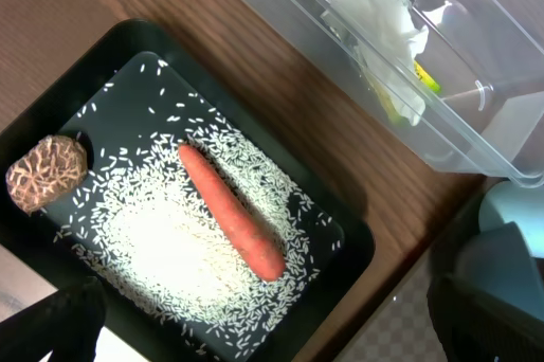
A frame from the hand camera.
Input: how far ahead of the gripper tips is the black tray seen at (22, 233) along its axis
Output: Looks like 143 mm.
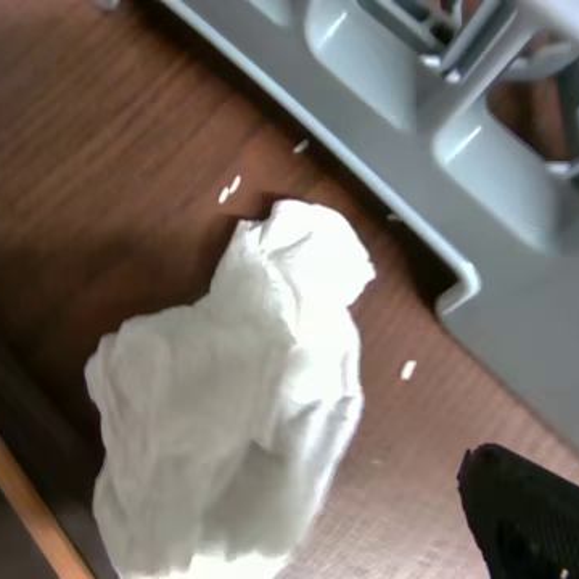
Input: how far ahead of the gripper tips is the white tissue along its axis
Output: Looks like 39 mm.
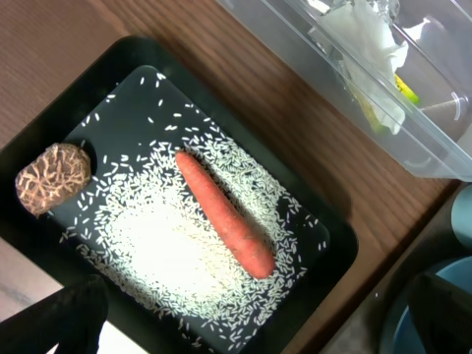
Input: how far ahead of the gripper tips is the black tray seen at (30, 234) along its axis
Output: Looks like 143 mm.
